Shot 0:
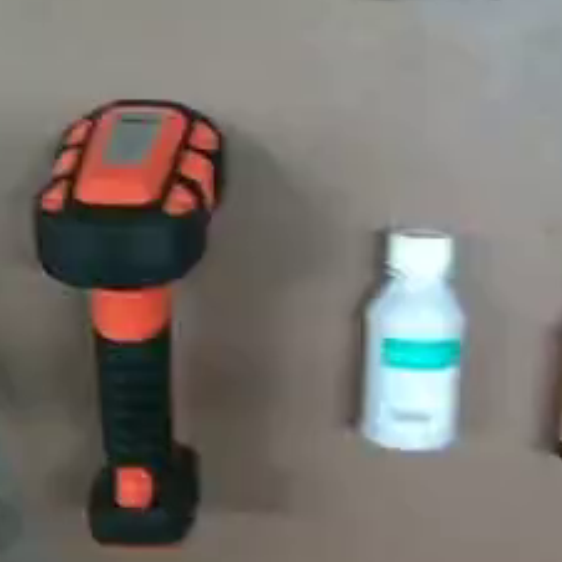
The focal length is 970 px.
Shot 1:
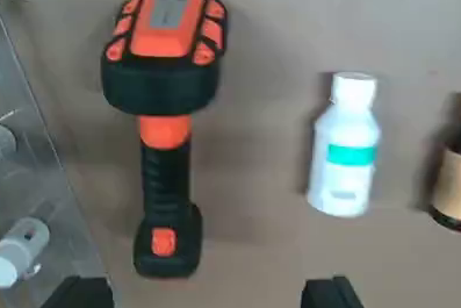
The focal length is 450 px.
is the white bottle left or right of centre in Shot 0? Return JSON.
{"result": "right"}

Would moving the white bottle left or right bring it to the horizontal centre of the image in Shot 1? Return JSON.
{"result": "left"}

